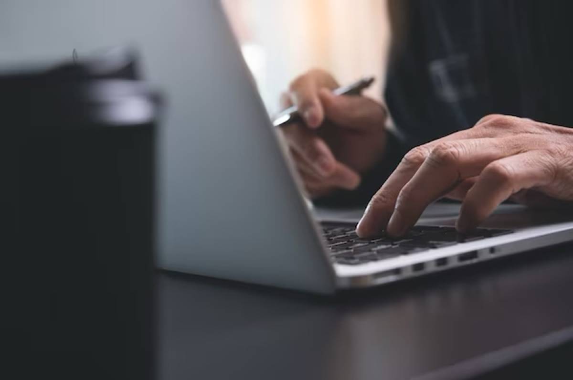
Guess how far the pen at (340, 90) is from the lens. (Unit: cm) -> 82.2
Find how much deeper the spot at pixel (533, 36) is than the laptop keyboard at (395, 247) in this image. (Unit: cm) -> 37.4
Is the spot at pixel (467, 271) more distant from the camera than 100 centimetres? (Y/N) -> N.
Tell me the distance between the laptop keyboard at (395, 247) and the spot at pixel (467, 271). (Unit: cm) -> 3.9
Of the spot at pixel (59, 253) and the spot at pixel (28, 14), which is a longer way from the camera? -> spot at pixel (28, 14)
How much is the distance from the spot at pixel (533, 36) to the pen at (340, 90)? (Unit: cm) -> 19.4
